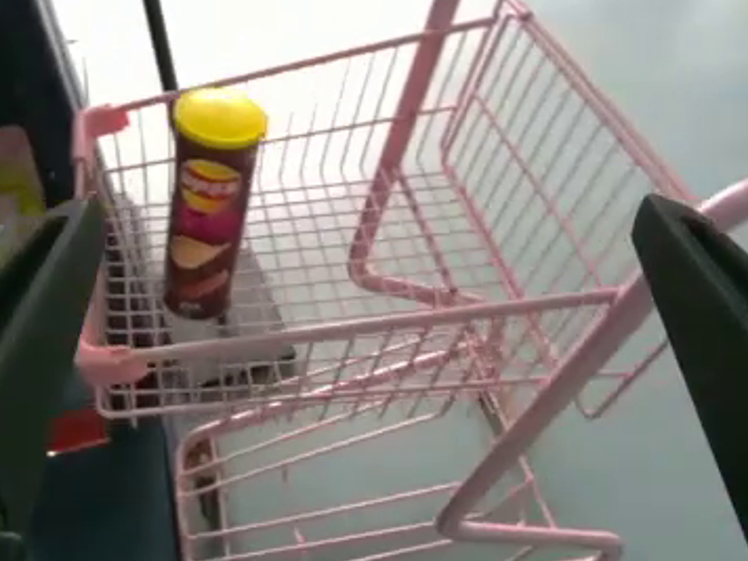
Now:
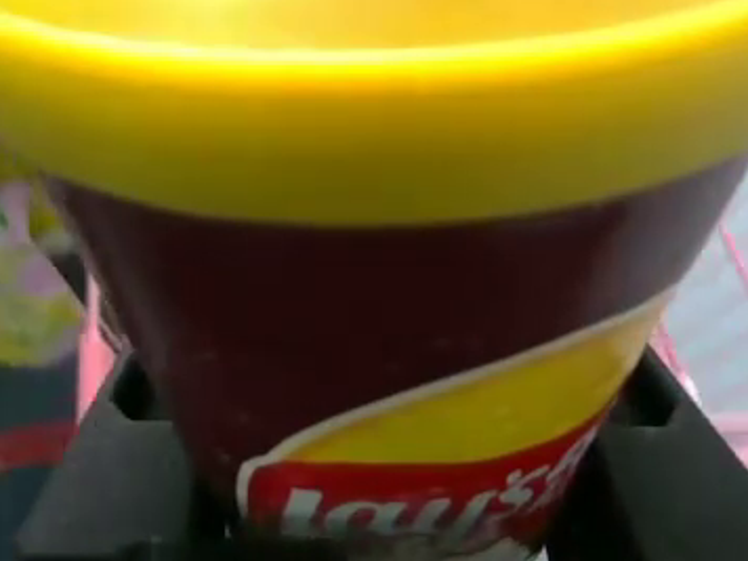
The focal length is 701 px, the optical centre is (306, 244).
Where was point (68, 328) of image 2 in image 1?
hidden
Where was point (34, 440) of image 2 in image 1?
out of view
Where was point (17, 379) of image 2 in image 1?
out of view
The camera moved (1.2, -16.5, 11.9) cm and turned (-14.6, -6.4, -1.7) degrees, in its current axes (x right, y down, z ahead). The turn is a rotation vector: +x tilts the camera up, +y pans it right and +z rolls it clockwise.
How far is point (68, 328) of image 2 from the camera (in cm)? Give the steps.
In image 1: hidden, so can't triangulate
Depth by eye: about 57.8 cm
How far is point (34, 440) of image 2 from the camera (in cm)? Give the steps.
In image 1: out of view, so can't triangulate
Depth by eye: about 60.4 cm
